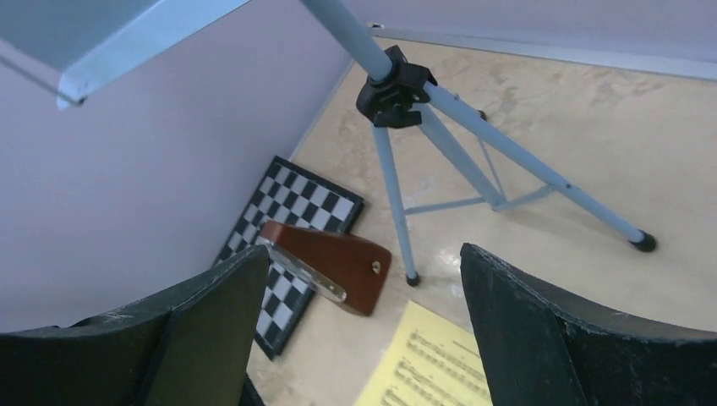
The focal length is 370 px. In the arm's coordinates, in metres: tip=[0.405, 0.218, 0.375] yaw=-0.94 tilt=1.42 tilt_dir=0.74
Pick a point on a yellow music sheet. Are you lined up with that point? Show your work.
Yellow music sheet: at (429, 374)
Spot straight below the gripper: (552, 377)
Gap right in the image ≈ -0.146 m
Gap up in the image ≈ 0.017 m
Image right, in the arm's axes = (cos(yaw), sin(yaw)) = (cos(-0.94), sin(-0.94)) = (0.590, -0.808)
Image up, in the arm's axes = (-sin(yaw), cos(yaw)) = (0.808, 0.590)
Move = gap right × image right + gap up × image up = -0.146 × (0.590, -0.808) + 0.017 × (0.808, 0.590) = (-0.072, 0.128) m
Target = tip + move = (0.405, 0.218) + (-0.072, 0.128) = (0.333, 0.346) m
Distance to move = √((-0.072)² + 0.128²) = 0.147 m
Lined up (within 0.02 m)? 0.147 ≥ 0.02, so no
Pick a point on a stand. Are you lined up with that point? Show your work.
Stand: at (402, 86)
Spot straight below the gripper: (552, 377)
Gap right in the image ≈ 0.003 m
Gap up in the image ≈ 0.158 m
Image right, in the arm's axes = (cos(yaw), sin(yaw)) = (cos(-0.94), sin(-0.94)) = (0.590, -0.808)
Image up, in the arm's axes = (-sin(yaw), cos(yaw)) = (0.808, 0.590)
Move = gap right × image right + gap up × image up = 0.003 × (0.590, -0.808) + 0.158 × (0.808, 0.590) = (0.129, 0.091) m
Target = tip + move = (0.405, 0.218) + (0.129, 0.091) = (0.534, 0.309) m
Distance to move = √(0.129² + 0.091²) = 0.158 m
Lined up (within 0.02 m)? 0.158 ≥ 0.02, so no
